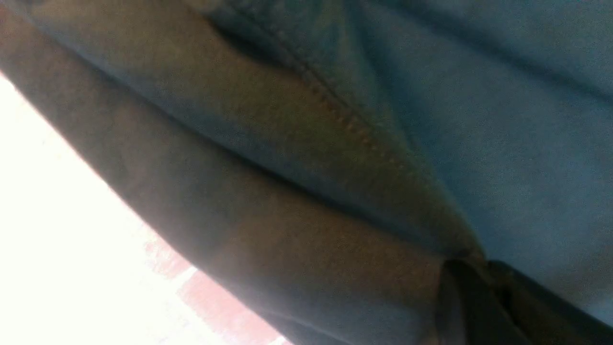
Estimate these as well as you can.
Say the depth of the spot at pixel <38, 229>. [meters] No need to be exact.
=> ~0.17 meters
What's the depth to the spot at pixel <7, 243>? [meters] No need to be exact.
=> ~0.17 meters
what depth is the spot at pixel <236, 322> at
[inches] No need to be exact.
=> ~7 inches
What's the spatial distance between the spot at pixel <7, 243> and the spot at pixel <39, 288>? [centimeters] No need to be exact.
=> ~2 centimeters
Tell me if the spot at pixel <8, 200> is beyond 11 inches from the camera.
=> nope
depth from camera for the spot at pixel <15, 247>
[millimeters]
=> ~174 millimeters
